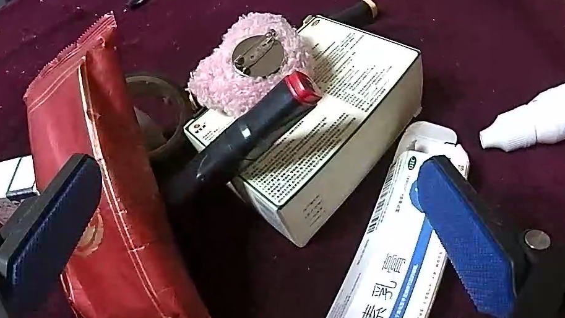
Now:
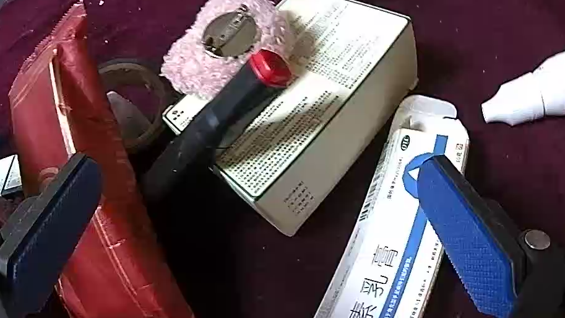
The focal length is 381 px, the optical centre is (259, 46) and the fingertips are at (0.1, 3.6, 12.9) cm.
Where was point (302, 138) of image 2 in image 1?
[322, 154]
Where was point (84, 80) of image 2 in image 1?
[112, 88]
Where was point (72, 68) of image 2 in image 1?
[101, 76]
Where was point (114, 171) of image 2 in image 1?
[139, 178]
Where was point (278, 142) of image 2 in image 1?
[300, 157]
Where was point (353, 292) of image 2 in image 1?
[365, 296]
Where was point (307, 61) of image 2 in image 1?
[326, 85]
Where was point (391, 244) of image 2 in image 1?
[399, 252]
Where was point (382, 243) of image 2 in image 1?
[391, 252]
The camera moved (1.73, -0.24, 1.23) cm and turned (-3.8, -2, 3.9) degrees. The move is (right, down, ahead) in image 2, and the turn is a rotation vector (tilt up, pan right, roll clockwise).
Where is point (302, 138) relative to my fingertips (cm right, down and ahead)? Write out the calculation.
In image 1: (322, 154)
Lens distortion: small
Corrected for the turn = (322, 154) rotated by (3.8, 2, -3.9) degrees = (341, 123)
Disparity in x = 341 - 302 = 39 px
Pixels from centre = 341 - 259 = 82 px
Depth = (focal length * move right - pixels from centre * move ahead) / disparity = (381 * 1.73 - 82 * 1.23) / 39 = (659.13 - 100.86) / 39 = 558.27 / 39 = 14.3 cm
Right of the camera = (x - centre x) * depth / focal length = (302 - 259) * 14.3 / 381 = 1.6 cm
Down from the camera = (y - centre y) * depth / focal length = (138 - 46) * 14.3 / 381 = 3.5 cm
Offset = (right, down, depth) - fingertips = (1.6, 3.5, 14.3) - (0.1, 3.6, 12.9) = (1.5, -0.1, 1.4) cm
If I closed now, would that point be between the fingertips? maybe
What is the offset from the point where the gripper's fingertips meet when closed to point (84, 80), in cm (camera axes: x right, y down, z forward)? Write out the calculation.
In image 1: (112, 88)
Lens distortion: too large to triangulate
Depth: about 15.5 cm
Right of the camera: about -7.7 cm
Down from the camera: about 1.5 cm
Offset = (right, down, depth) - fingertips = (-7.7, 1.5, 15.5) - (0.1, 3.6, 12.9) = (-7.8, -2.1, 2.6) cm
If I closed now, would that point be between the fingertips? no
